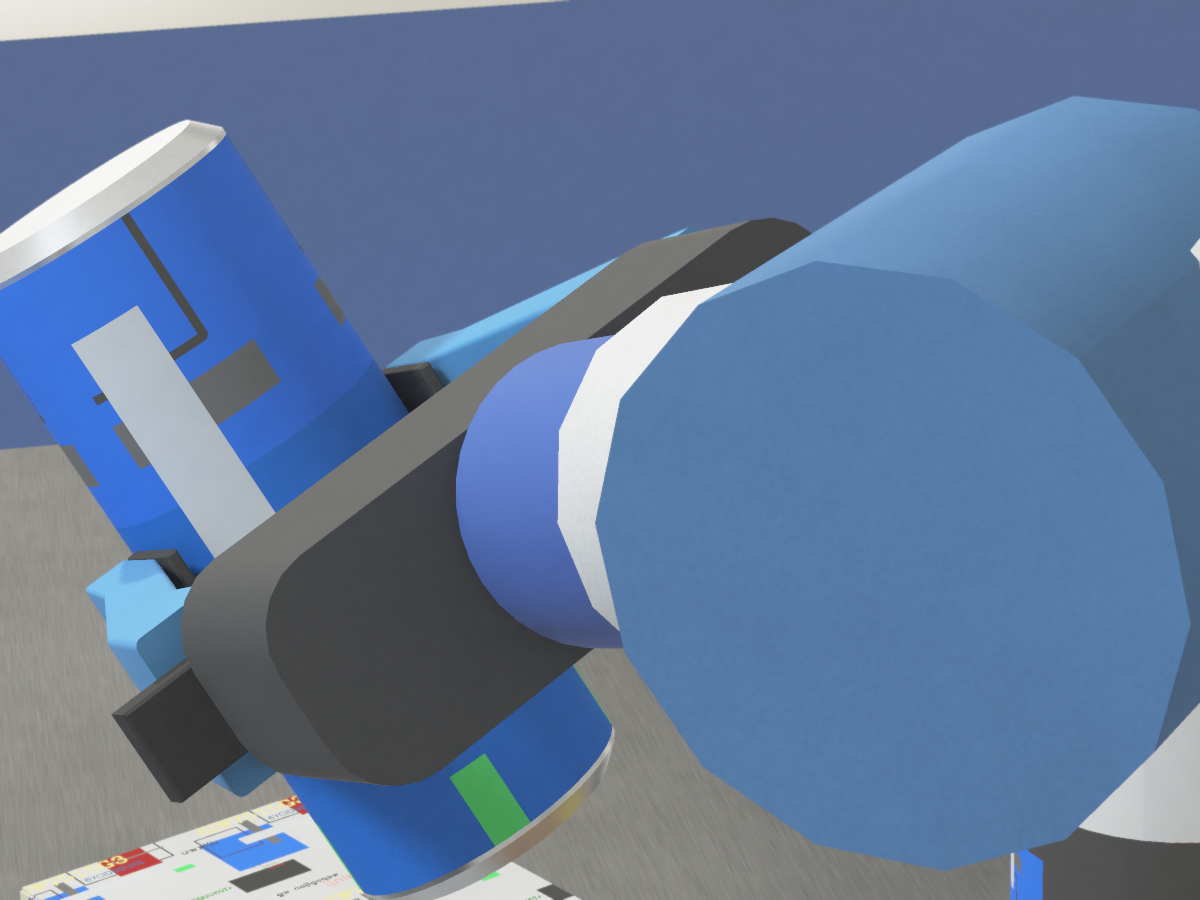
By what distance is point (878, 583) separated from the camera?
1.351 feet

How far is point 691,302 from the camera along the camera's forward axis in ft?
1.60

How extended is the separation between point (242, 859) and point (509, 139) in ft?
11.49

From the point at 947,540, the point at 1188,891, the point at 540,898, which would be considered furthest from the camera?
the point at 540,898

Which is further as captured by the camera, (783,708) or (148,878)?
(148,878)

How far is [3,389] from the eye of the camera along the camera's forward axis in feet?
12.81

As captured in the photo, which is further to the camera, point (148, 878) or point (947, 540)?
point (148, 878)

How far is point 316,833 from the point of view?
1349 millimetres

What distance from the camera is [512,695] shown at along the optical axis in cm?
54.2

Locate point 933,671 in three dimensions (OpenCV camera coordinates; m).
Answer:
(0.036, 0.024, 0.412)

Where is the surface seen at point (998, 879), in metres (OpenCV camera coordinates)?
(0.141, 0.152, 1.343)

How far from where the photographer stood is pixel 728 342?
1.350 ft

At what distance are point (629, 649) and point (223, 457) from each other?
21.0cm

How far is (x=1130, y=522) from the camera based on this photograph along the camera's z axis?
39.5 cm

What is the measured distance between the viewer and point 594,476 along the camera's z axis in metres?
0.48

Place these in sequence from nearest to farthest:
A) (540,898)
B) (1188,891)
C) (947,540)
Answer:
(947,540), (1188,891), (540,898)

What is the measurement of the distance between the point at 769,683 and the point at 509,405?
11.5cm

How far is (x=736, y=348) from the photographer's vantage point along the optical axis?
0.41 meters

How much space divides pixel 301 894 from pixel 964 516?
921mm

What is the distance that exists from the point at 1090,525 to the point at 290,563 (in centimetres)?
16.2

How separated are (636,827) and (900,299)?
1004 millimetres

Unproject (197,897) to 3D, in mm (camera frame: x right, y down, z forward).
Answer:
(-138, 153, 1303)

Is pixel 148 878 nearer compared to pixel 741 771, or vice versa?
pixel 741 771
